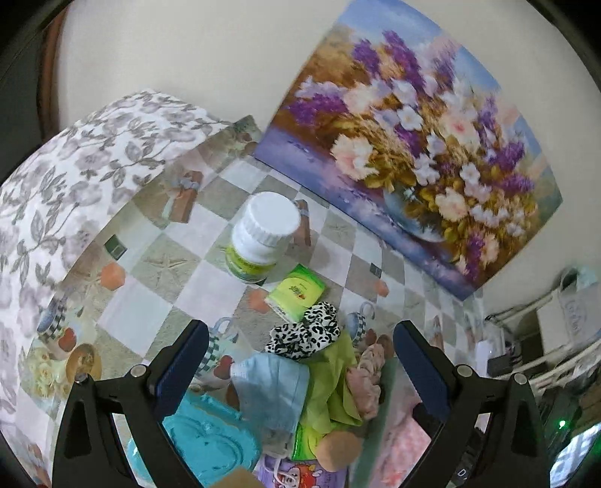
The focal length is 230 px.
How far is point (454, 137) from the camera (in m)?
0.28
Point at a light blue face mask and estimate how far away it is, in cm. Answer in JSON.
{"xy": [270, 383], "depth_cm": 19.4}
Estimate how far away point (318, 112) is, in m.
0.31
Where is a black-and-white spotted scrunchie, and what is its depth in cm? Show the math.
Pixel: (293, 341)
Edges: (296, 322), (313, 353)
Span in the image = sqrt((313 - 296)^2 + (353 - 322)^2) = 35 px
Physical span ≈ 3.6 cm
Distance = focal length * physical span / span in the image = 230 * 3.6 / 35 = 23.7 cm
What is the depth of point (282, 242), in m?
0.20
